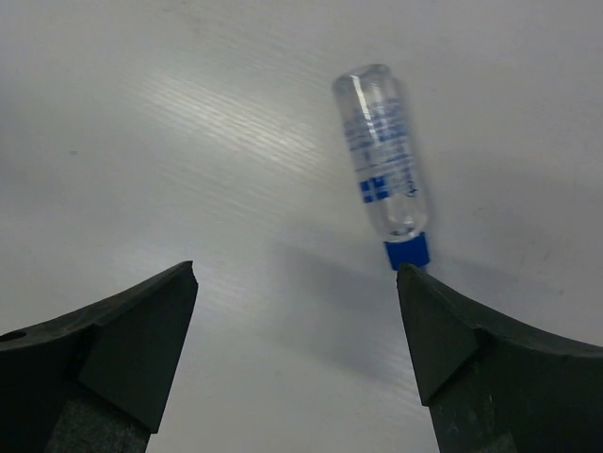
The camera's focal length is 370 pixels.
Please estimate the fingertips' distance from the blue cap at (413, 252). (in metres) 0.076
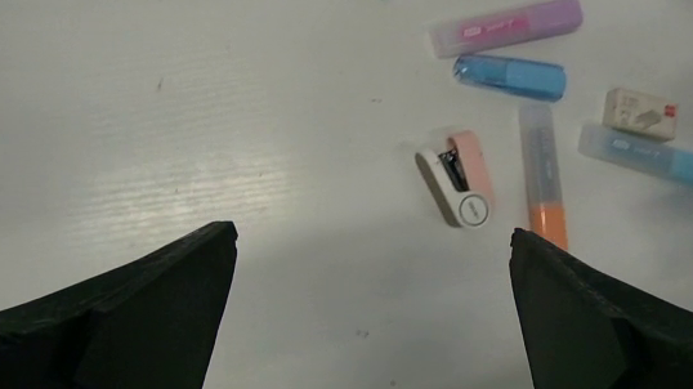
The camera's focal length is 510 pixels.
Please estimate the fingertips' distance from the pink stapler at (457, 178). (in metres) 0.202
